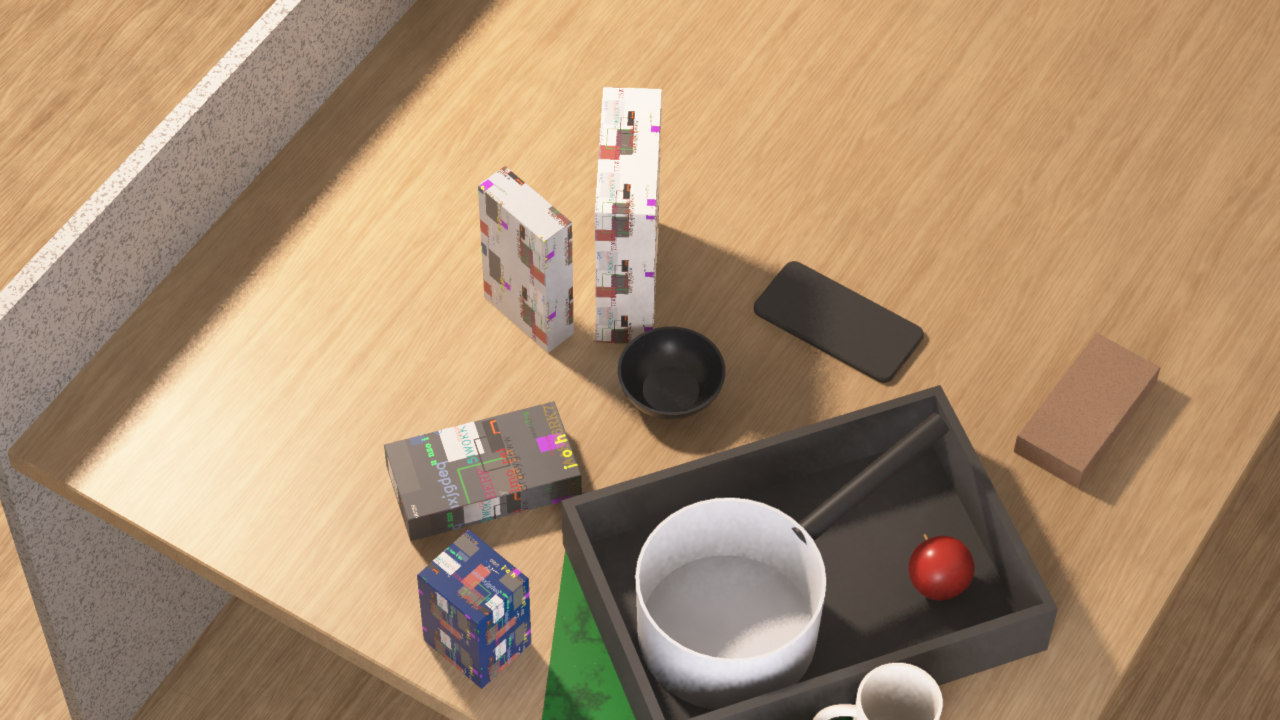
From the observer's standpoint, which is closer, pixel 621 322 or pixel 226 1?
pixel 621 322

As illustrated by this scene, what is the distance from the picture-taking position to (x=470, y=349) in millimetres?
2781

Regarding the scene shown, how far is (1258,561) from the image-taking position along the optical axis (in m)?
3.382

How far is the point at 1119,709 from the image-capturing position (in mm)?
3264

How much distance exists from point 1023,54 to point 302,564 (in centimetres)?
96.6

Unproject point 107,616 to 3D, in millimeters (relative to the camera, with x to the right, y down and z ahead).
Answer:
(-578, 279, 3066)

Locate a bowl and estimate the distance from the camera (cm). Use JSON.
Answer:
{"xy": [671, 372], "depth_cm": 276.3}

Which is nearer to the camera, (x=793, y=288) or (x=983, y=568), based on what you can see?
(x=983, y=568)

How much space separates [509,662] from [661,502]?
209 millimetres

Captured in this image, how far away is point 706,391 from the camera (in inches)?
107.99

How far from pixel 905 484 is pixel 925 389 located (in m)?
0.095

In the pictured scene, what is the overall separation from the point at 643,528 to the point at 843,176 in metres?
0.477

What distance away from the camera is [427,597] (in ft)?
8.242

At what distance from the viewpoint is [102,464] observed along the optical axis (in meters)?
2.699

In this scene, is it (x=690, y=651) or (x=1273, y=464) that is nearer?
(x=690, y=651)

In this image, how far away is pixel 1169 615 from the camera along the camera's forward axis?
3.338 m

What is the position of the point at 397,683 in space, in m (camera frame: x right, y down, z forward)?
(-0.222, 0.296, 2.584)

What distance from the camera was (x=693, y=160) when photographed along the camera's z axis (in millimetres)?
2923
